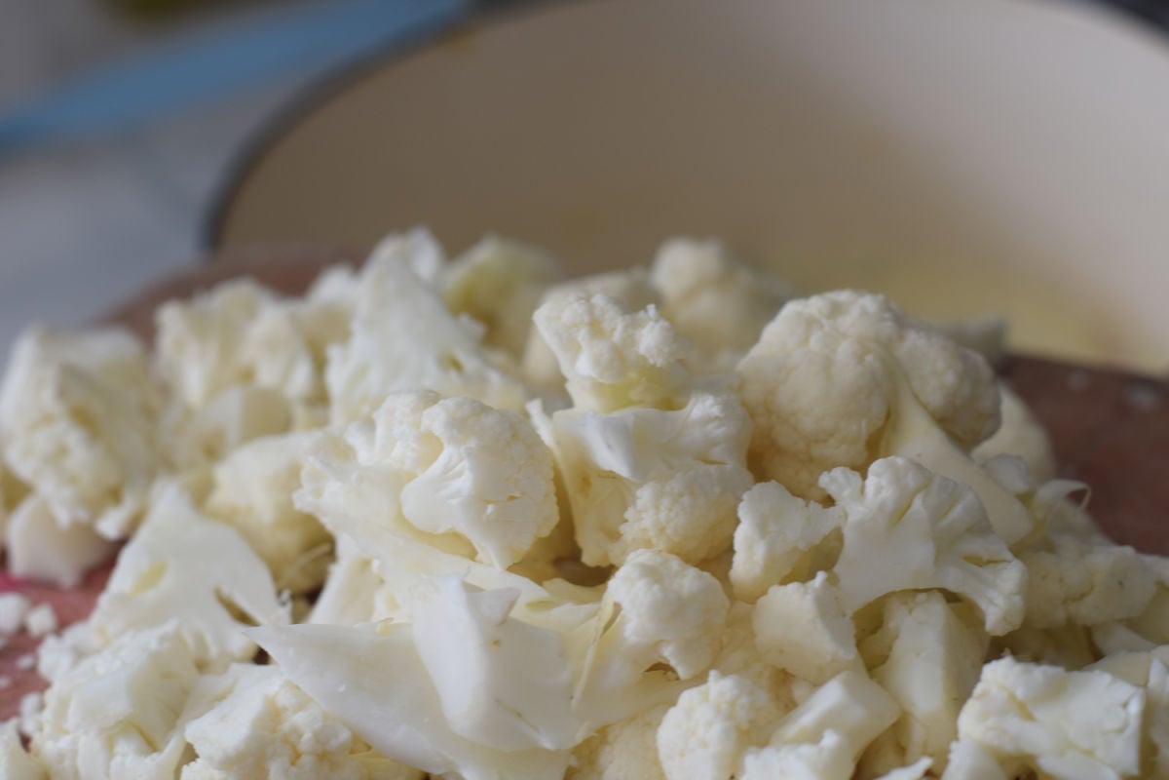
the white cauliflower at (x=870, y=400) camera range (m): 0.268
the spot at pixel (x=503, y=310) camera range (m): 0.357
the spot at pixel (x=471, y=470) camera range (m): 0.258
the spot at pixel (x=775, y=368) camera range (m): 0.273
